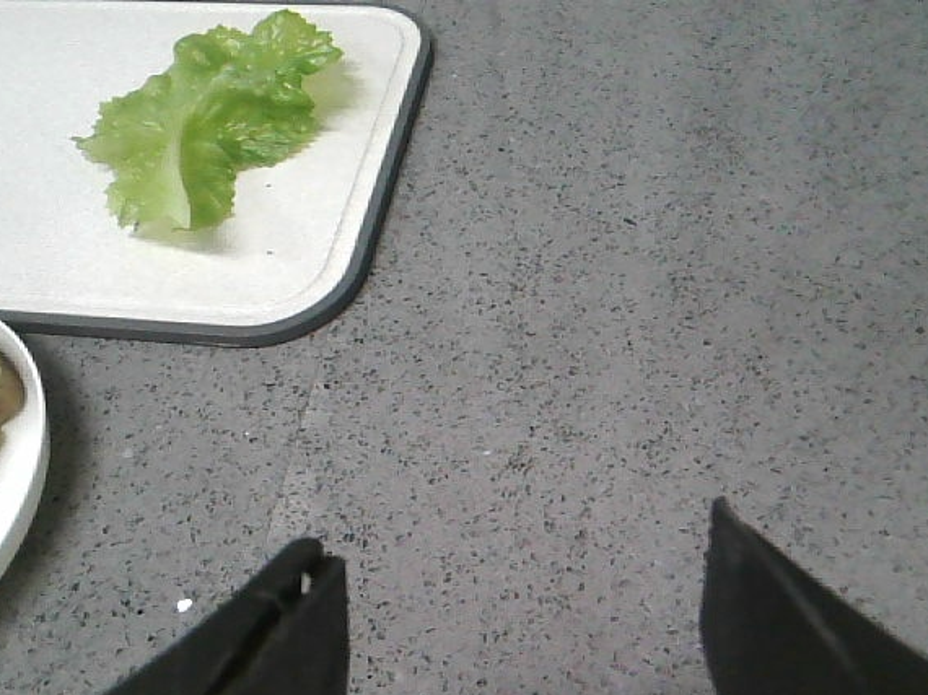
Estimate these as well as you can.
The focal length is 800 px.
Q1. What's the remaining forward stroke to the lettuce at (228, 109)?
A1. ~31 centimetres

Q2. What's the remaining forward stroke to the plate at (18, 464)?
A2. ~17 centimetres

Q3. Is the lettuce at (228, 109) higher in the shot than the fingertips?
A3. yes

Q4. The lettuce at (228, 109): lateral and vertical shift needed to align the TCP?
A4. left: 14 centimetres; up: 5 centimetres

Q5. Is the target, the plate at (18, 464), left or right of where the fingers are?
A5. left

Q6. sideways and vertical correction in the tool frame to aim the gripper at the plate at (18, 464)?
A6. left: 18 centimetres; down: 6 centimetres

